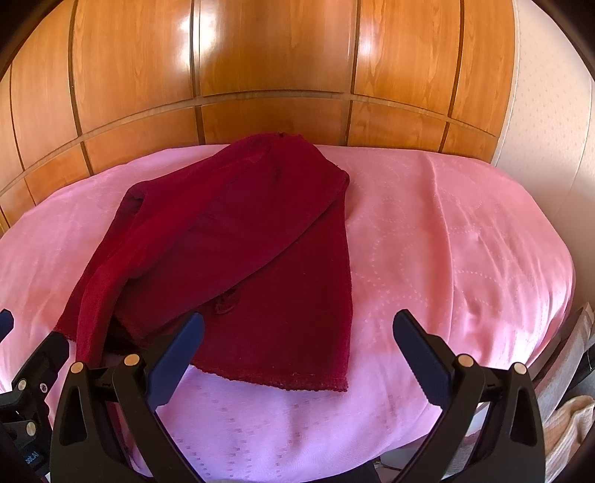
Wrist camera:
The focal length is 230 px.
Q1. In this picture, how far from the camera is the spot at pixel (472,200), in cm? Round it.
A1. 40 centimetres

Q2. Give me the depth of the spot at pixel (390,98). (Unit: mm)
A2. 528 millimetres

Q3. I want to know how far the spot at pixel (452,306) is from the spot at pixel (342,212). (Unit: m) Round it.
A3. 0.20 metres

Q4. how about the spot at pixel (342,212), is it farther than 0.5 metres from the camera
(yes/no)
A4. no

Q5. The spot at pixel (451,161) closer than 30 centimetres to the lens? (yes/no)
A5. no

